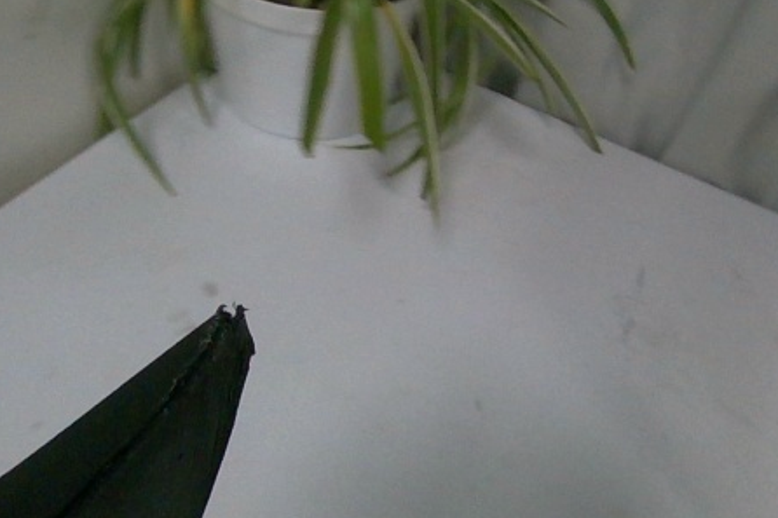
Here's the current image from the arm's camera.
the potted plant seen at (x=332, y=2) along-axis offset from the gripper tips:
324mm
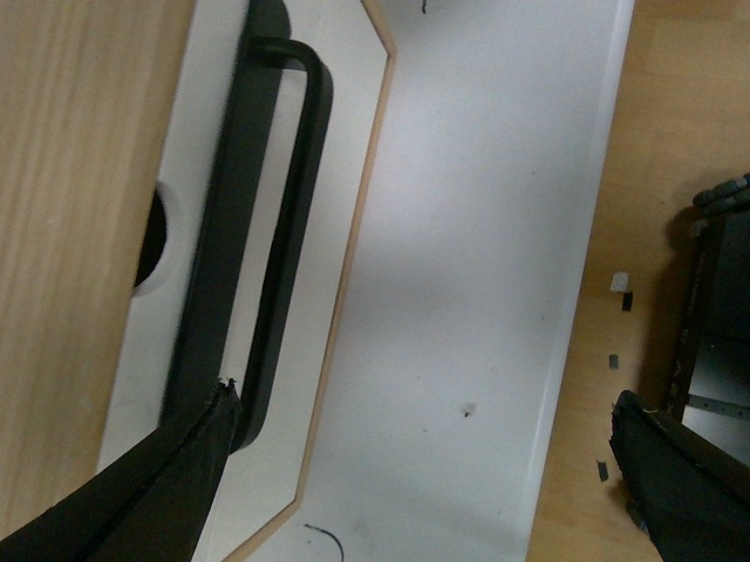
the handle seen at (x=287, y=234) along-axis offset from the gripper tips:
89mm
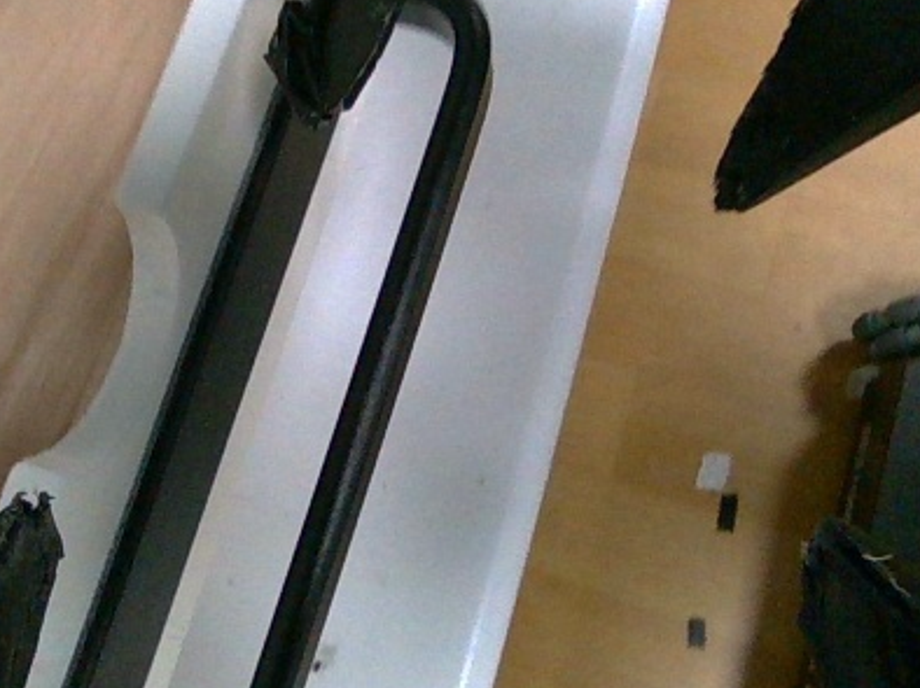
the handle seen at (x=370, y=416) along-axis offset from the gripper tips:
48mm
